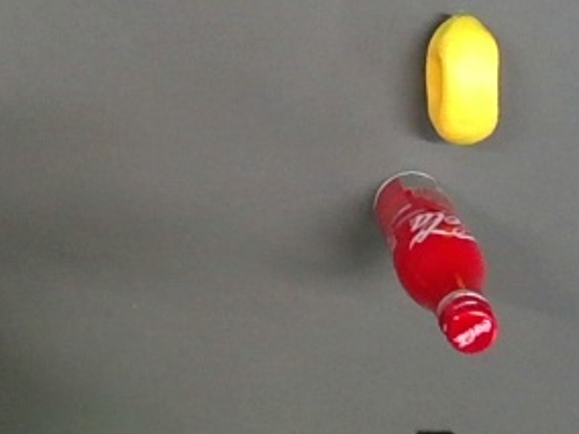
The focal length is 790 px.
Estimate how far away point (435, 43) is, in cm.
52.0
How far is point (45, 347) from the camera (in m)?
0.623
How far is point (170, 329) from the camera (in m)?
0.615
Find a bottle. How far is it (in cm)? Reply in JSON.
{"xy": [439, 259], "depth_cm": 45.2}
